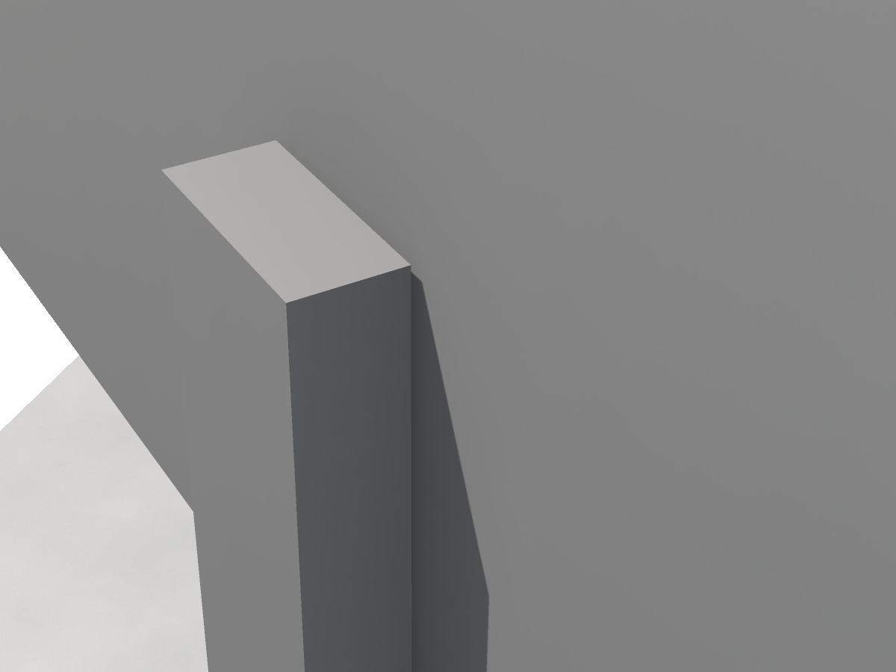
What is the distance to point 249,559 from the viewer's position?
364 millimetres

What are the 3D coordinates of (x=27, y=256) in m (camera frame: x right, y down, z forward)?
(-0.139, -0.026, 0.573)

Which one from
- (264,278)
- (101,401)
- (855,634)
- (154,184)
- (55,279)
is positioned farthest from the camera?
(101,401)

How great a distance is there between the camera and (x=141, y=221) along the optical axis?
45.2cm

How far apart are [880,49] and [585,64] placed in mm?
61

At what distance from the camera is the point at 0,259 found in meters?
2.34

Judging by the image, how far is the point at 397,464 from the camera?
337 millimetres

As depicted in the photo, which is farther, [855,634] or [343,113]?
[343,113]

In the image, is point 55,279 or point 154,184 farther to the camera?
point 55,279

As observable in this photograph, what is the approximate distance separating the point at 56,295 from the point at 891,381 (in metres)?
0.39

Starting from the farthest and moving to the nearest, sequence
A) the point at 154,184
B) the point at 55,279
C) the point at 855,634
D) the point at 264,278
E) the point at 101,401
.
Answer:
the point at 101,401 > the point at 55,279 > the point at 154,184 > the point at 264,278 > the point at 855,634

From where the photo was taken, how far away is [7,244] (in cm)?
59.2

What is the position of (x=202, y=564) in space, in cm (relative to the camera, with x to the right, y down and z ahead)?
(-5.6, 5.2, 39.6)

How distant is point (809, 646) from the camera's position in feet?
0.79

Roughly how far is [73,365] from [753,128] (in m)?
0.59

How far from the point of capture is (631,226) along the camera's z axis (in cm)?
24.9

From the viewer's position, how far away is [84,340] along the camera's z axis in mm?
539

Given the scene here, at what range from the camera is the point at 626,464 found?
269mm

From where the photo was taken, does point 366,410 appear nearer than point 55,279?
Yes

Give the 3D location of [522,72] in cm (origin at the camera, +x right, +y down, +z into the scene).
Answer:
(1.1, -4.0, 26.3)

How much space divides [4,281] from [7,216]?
176.5cm

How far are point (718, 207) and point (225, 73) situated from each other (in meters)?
0.17

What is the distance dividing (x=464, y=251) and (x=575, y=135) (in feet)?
0.15
